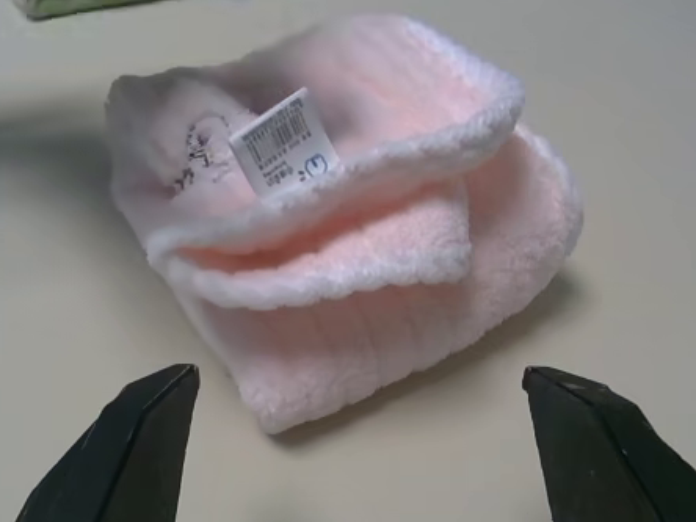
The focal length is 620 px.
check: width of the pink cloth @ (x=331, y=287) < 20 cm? yes
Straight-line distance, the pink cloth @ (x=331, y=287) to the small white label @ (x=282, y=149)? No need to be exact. Best guess: 4 cm.
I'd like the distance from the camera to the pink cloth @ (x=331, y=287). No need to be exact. Estimated at 16 cm.
